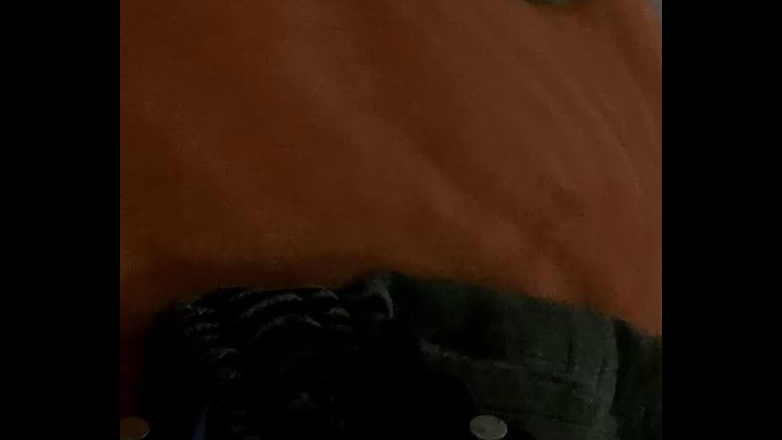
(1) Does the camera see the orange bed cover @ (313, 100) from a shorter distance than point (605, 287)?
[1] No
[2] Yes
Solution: 2
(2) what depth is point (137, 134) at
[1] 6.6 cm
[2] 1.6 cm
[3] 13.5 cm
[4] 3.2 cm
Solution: 3
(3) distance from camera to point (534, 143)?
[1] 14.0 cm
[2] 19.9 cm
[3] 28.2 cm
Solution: 3
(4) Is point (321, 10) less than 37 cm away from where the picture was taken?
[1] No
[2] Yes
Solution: 2
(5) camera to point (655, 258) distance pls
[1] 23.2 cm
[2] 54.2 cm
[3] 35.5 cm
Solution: 3
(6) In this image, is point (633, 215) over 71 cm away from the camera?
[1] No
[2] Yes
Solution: 1
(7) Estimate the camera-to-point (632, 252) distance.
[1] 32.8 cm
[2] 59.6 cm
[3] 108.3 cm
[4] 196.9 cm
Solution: 1
